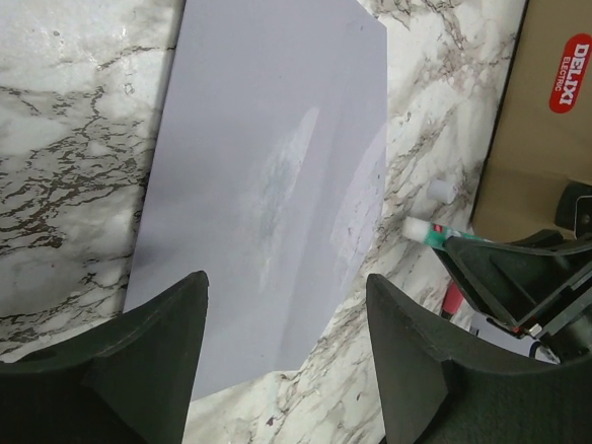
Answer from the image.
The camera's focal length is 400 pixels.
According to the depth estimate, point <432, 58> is 305 millimetres from the camera.
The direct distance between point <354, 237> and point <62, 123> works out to 191 millimetres.
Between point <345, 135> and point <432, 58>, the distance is 122 millimetres.
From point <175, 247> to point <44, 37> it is 87 millimetres.
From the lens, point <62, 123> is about 124 millimetres away.
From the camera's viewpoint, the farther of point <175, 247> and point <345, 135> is point <345, 135>.
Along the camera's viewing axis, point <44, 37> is 114 millimetres out.
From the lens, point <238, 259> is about 201 millimetres away.
